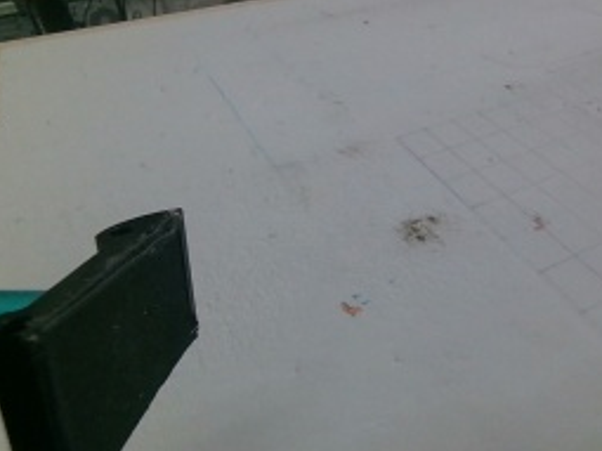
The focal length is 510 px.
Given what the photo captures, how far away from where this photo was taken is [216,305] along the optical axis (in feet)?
0.696

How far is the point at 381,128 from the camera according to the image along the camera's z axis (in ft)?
0.982

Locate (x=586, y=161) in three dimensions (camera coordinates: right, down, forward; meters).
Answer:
(0.155, -0.034, 0.257)

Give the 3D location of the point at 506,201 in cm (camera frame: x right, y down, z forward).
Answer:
(10.1, -1.2, 24.0)

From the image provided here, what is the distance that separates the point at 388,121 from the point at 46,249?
189 mm

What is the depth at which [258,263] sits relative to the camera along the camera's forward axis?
22.7cm

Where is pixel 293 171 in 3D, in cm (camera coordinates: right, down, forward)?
(-0.3, -2.9, 27.6)

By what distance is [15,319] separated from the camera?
0.207 feet

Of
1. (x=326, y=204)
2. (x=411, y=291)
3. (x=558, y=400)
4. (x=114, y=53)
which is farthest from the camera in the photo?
(x=114, y=53)

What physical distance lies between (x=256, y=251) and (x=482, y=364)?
0.108 metres

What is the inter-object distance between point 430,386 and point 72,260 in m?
0.162

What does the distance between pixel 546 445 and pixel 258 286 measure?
0.121 meters

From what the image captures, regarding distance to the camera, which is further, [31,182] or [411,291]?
[31,182]

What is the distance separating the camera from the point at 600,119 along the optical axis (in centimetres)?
28.8

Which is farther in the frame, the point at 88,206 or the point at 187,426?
the point at 88,206

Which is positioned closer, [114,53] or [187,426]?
[187,426]

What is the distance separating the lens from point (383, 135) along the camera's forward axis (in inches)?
11.55

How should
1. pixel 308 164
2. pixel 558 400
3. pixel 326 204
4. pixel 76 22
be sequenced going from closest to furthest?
pixel 558 400 < pixel 326 204 < pixel 308 164 < pixel 76 22

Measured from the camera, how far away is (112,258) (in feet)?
0.254

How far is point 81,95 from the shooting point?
0.362 metres

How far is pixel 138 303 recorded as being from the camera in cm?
7.9

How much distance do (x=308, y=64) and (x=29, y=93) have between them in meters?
0.187

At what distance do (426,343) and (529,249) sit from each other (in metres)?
0.070
